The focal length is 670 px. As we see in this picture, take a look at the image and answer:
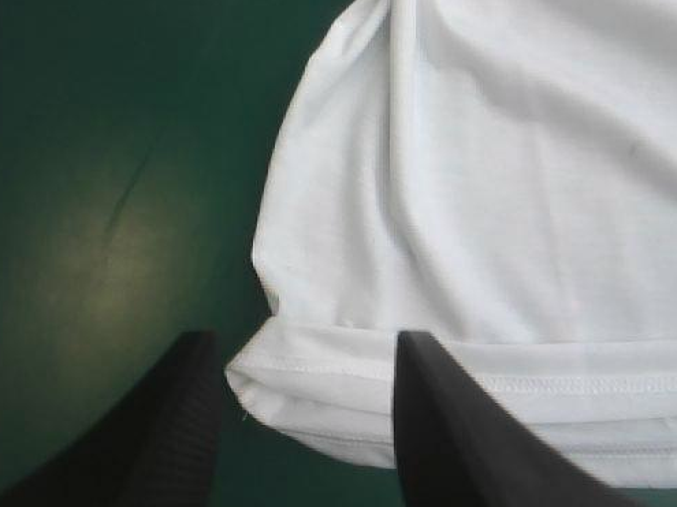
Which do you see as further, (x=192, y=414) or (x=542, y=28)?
(x=542, y=28)

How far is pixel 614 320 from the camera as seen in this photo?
0.28 m

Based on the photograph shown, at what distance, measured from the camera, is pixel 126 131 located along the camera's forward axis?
0.29 m

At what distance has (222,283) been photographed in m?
0.29

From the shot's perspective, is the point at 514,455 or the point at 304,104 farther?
the point at 304,104

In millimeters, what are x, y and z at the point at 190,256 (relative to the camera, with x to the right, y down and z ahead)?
(-64, 1, 290)

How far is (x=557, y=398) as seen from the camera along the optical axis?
275mm

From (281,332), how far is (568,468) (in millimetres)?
201

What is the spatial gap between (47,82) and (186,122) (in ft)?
0.22

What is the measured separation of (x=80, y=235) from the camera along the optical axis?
293 millimetres

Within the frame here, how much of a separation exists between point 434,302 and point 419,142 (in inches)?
2.64

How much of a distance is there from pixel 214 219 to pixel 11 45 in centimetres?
12.5

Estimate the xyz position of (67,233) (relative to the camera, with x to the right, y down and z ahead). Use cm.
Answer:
(-11.9, -0.9, 29.3)

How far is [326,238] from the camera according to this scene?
286 mm

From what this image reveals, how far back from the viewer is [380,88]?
287mm

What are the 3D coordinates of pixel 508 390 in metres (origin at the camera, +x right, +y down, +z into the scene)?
(0.066, 0.053, 0.275)

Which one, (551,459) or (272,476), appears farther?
(272,476)

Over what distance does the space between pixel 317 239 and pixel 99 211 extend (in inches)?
3.85

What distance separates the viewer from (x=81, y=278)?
0.959ft

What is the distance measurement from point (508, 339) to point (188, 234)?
14.0 cm

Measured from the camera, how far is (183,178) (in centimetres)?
29.2
